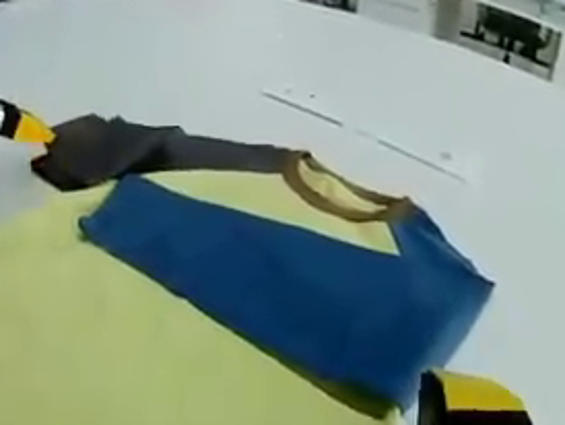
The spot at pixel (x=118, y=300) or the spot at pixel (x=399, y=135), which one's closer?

The spot at pixel (x=118, y=300).

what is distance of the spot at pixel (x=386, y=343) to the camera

281mm.

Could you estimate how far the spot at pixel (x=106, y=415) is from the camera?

219mm.

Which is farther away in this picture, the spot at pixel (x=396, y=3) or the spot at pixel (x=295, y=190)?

The spot at pixel (x=396, y=3).

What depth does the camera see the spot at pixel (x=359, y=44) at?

840mm.

